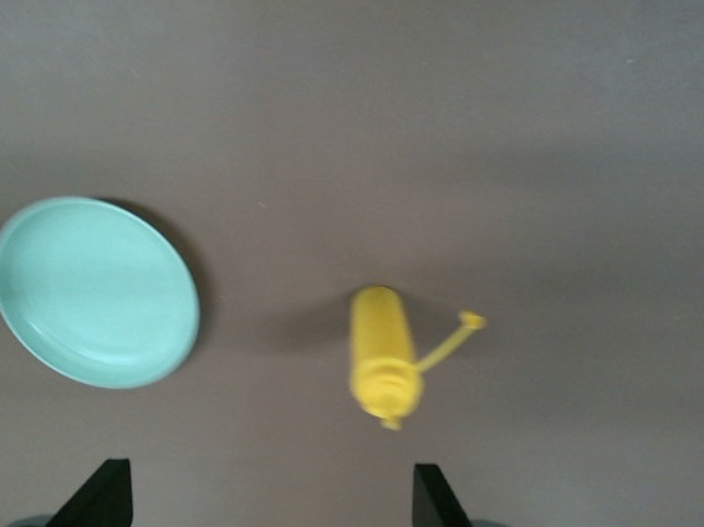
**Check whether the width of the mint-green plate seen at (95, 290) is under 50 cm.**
Yep

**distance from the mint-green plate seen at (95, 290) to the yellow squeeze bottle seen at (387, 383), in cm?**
31.2

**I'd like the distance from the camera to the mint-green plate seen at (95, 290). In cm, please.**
48.0

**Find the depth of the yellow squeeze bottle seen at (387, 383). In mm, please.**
337

